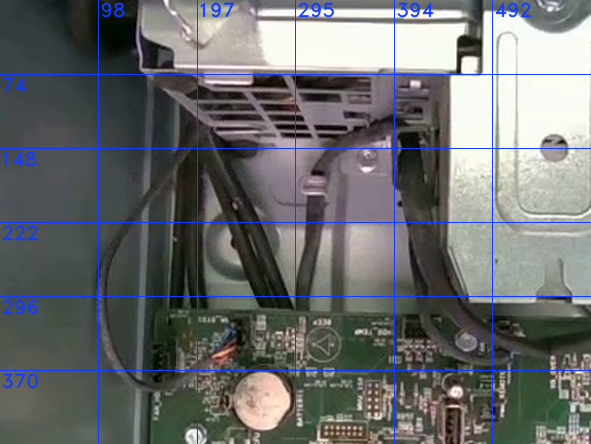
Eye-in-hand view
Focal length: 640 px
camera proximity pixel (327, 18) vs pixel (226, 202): pixel (327, 18)
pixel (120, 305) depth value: 20.9 centimetres
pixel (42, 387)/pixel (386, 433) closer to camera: pixel (42, 387)
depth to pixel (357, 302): 23.8 centimetres
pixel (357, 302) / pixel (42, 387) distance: 11.3 centimetres
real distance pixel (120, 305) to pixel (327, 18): 11.4 centimetres
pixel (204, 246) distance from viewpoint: 24.9 centimetres
